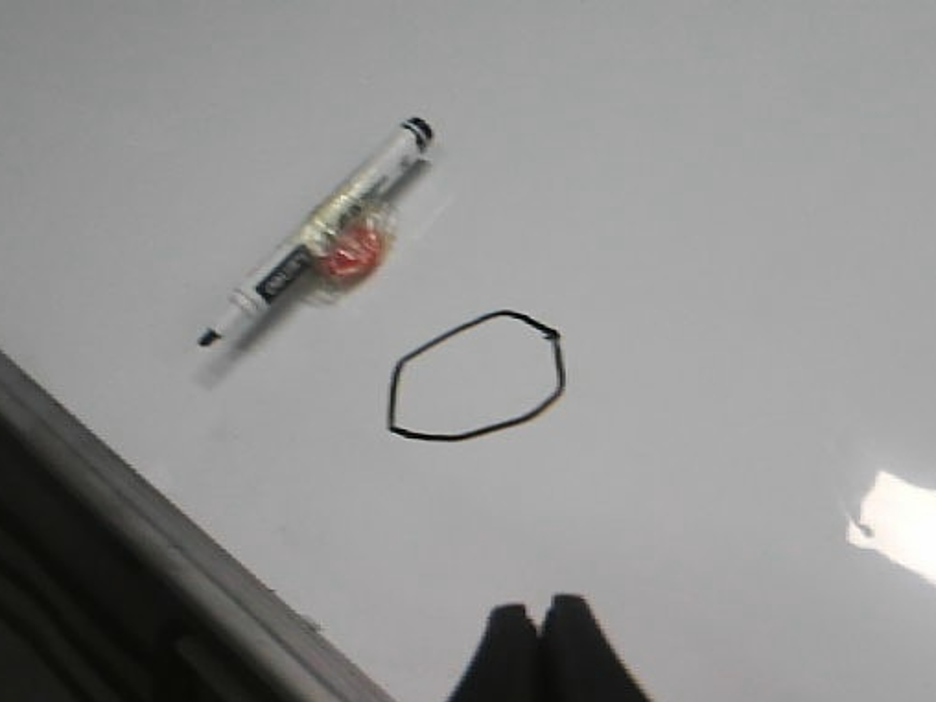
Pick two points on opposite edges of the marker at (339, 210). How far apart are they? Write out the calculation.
Physical span ≈ 13.8 cm
Opposite edges: (206, 345), (426, 124)
Span in pixels = √((426 − 206)² + (345 − 124)²) = 312 px
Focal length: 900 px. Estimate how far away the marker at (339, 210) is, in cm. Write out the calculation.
Distance = focal length × physical span / span in pixels = 900 × 13.8 / 312 = 39.8 cm
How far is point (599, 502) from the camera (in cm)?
32.2
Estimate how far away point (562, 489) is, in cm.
32.7
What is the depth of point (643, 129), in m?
0.399
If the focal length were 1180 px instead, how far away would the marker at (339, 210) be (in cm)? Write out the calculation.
Distance = focal length × physical span / span in pixels = 1180 × 13.8 / 312 = 52.2 cm
